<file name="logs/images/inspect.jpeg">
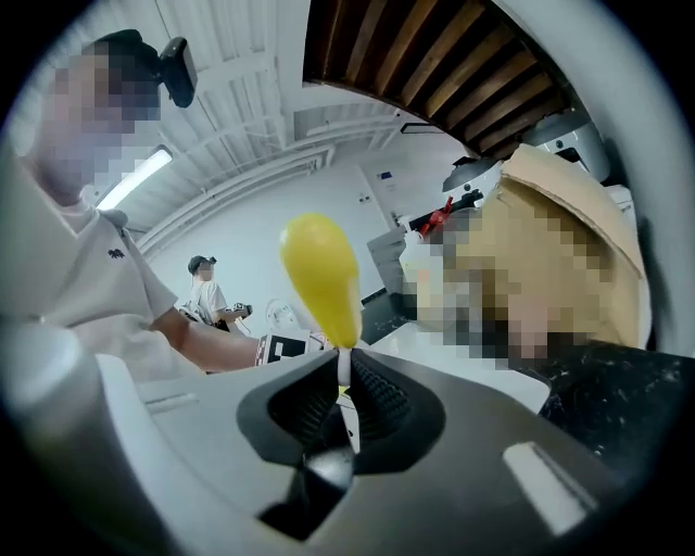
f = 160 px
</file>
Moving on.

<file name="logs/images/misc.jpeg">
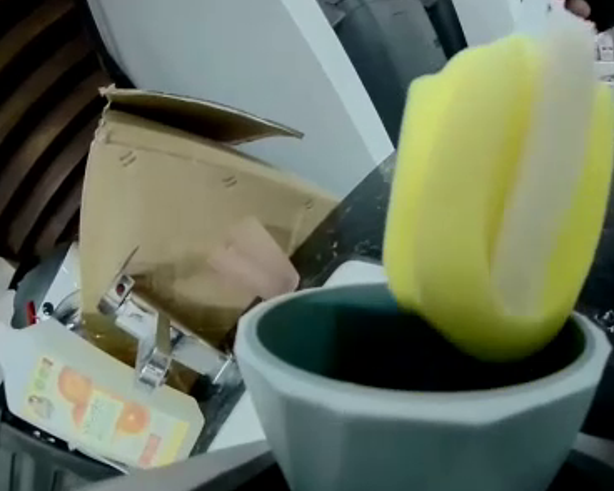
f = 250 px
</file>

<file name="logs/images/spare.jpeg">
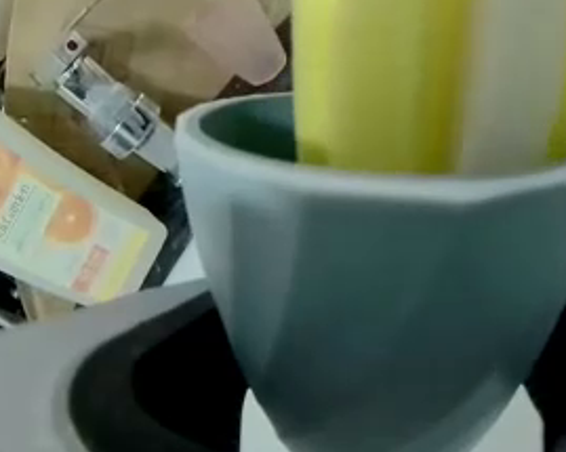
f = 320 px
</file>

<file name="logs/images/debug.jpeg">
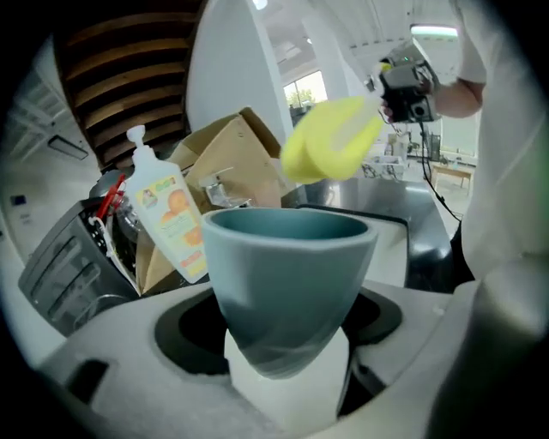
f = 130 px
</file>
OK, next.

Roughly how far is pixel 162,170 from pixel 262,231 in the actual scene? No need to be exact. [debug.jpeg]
~0.2 m

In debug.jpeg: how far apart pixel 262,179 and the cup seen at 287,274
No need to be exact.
About 0.4 m, straight-line.

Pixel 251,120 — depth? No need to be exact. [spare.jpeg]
I'd estimate 0.1 m.

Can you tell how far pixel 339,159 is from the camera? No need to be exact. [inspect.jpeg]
Roughly 2.4 m.

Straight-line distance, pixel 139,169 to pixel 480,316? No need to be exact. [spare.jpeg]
I get 0.4 m.

